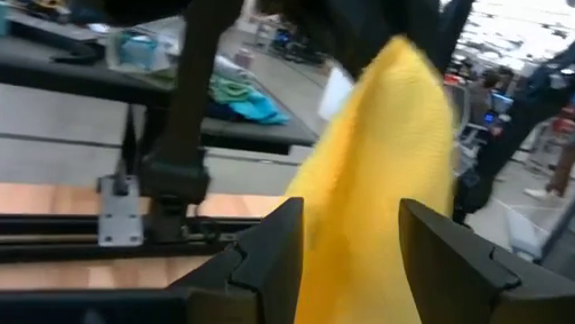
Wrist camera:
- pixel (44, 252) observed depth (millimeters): 474
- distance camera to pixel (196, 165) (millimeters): 480
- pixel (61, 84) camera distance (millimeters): 712
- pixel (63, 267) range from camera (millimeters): 475
